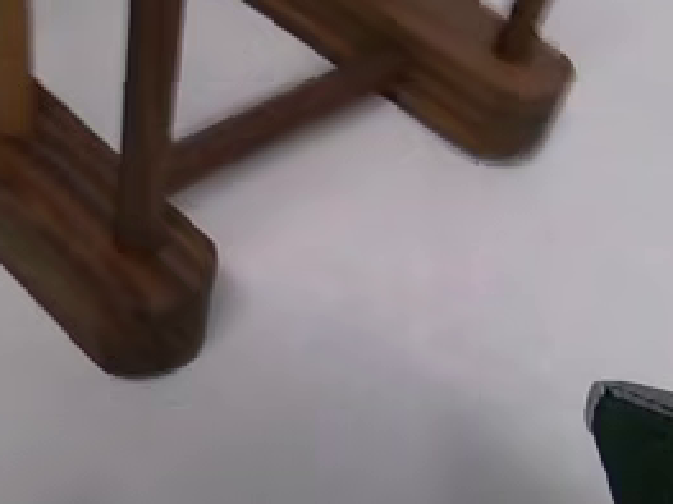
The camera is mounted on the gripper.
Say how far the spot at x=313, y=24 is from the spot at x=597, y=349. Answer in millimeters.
110 mm
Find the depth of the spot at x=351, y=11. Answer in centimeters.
24.4 cm
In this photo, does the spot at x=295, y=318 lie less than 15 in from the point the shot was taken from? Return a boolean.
True
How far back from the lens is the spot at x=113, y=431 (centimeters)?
15.7 cm
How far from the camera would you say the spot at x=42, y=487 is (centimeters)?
14.6 cm
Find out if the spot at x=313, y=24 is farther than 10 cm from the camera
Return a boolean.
True
